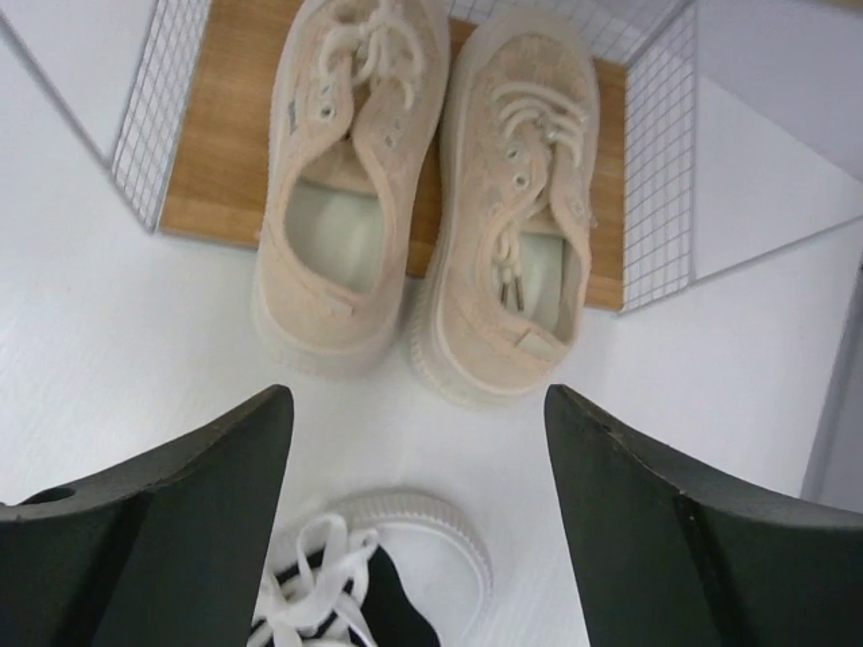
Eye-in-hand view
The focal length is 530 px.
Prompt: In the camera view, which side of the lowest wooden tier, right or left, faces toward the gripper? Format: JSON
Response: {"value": "right"}

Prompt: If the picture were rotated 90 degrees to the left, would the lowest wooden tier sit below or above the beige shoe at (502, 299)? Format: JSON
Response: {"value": "below"}

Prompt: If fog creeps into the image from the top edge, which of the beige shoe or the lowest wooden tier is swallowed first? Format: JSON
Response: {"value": "the lowest wooden tier"}

